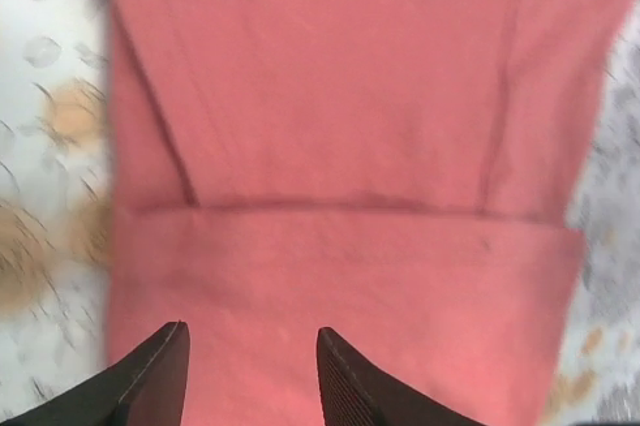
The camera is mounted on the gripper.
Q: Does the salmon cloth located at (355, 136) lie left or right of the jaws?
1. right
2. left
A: 1.
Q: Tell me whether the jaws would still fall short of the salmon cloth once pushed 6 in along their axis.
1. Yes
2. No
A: 2.
